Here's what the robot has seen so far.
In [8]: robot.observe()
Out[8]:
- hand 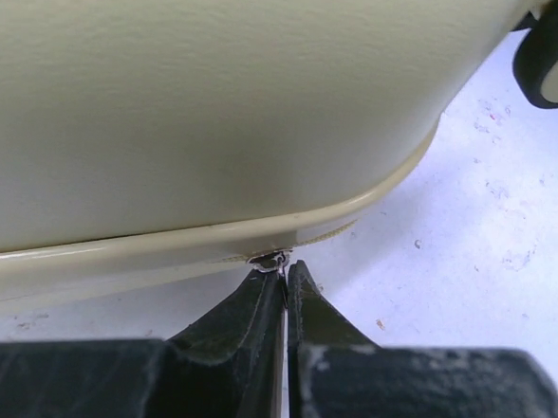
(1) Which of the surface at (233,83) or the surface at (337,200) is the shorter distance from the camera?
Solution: surface at (233,83)
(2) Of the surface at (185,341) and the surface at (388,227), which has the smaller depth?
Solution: surface at (185,341)
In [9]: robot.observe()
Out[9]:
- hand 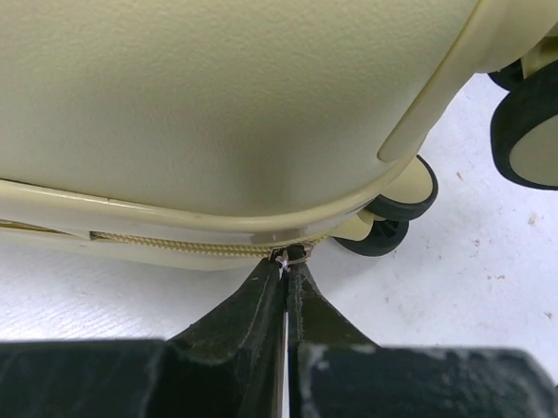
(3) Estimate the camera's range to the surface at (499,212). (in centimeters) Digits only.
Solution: 29.6
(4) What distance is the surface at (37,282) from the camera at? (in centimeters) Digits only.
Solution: 22.0
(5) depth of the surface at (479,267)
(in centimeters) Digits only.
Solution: 27.7
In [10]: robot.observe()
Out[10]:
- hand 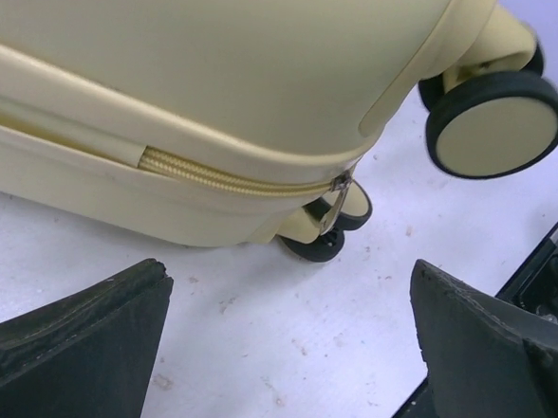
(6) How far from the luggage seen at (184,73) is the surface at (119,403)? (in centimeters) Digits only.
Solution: 9.7
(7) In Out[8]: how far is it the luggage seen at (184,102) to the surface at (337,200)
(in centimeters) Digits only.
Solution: 5.2
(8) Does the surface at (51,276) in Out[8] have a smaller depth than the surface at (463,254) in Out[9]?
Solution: Yes
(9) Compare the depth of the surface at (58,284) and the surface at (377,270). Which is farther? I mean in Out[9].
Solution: surface at (377,270)
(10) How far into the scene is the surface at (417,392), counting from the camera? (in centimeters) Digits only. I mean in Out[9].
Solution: 3.0
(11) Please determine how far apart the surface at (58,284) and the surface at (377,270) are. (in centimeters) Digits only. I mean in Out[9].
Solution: 18.4
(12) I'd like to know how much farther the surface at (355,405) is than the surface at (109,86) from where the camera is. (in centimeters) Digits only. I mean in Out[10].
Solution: 13.9
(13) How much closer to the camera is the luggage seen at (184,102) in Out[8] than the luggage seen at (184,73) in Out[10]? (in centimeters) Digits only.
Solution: 6.8
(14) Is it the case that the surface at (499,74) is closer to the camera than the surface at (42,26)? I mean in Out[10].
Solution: No
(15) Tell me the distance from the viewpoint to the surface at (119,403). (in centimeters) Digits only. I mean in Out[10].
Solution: 11.1
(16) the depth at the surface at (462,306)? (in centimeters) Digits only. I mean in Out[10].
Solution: 9.5
